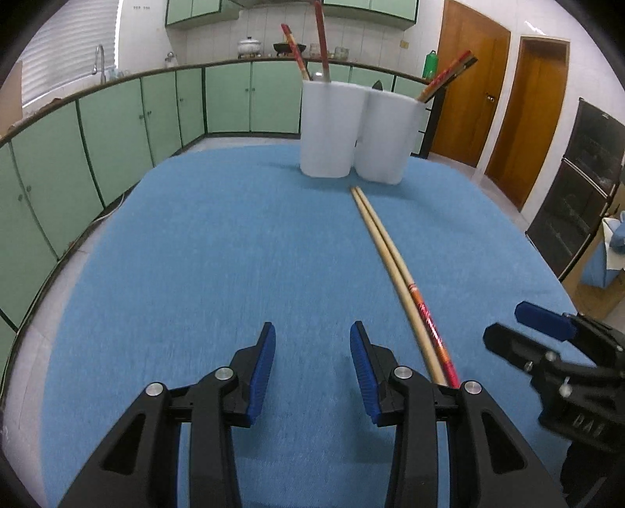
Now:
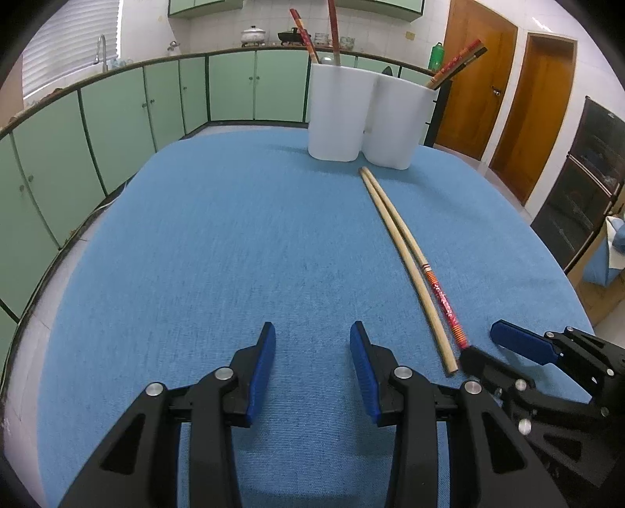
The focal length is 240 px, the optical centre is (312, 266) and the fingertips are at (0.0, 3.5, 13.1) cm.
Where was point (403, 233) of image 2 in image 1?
[392, 251]
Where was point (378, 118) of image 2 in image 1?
[369, 133]
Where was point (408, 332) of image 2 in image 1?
[396, 349]
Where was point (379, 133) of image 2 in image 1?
[371, 149]
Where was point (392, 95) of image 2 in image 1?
[383, 109]
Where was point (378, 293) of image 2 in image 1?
[367, 310]
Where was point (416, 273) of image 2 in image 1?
[404, 292]
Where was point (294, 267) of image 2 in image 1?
[285, 287]
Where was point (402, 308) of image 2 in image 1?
[391, 326]
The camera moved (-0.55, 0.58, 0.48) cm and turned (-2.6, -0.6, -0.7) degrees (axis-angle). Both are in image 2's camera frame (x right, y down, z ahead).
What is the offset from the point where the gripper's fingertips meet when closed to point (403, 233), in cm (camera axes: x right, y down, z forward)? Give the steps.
In image 1: (392, 251)
Lens distortion: small
With the camera's turn undone = (392, 251) rotated by (2.6, 0.6, 0.7) degrees = (395, 241)
Parallax in x = 395 - 403 = -8 px, too small to triangulate
Depth ~ 19.6 cm
Right of the camera ~ 7.9 cm
Down from the camera ~ -2.9 cm
Offset = (right, down, depth) - fingertips = (7.9, -2.9, 19.6) - (0.0, 3.5, 13.1) = (7.9, -6.4, 6.5) cm
Would closing now pinch that exact spot? no
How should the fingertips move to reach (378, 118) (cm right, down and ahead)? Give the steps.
In image 1: (369, 133)
Lens distortion: too large to triangulate
Depth ~ 24.0 cm
Right of the camera ~ 7.9 cm
Down from the camera ~ -17.6 cm
Offset = (right, down, depth) - fingertips = (7.9, -17.6, 24.0) - (0.0, 3.5, 13.1) = (7.9, -21.1, 10.9) cm
Would closing now pinch that exact spot? no
